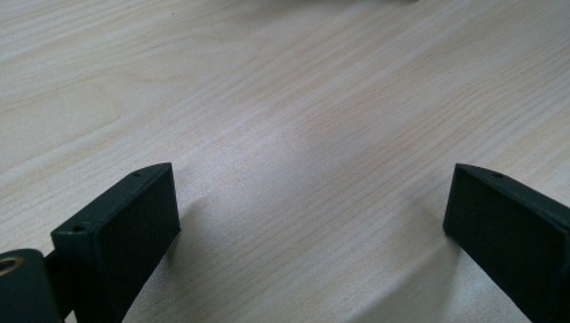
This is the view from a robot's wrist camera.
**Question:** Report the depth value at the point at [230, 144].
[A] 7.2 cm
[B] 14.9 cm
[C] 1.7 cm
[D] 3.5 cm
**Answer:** B

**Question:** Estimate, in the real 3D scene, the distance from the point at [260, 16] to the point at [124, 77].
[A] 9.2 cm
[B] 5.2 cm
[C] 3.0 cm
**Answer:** A

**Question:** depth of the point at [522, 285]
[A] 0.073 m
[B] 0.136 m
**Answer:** A

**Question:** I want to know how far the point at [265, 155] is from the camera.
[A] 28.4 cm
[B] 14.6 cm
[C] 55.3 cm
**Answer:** B

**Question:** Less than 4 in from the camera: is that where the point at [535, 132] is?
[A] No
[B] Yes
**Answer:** A

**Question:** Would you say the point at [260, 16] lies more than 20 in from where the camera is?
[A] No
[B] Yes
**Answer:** A

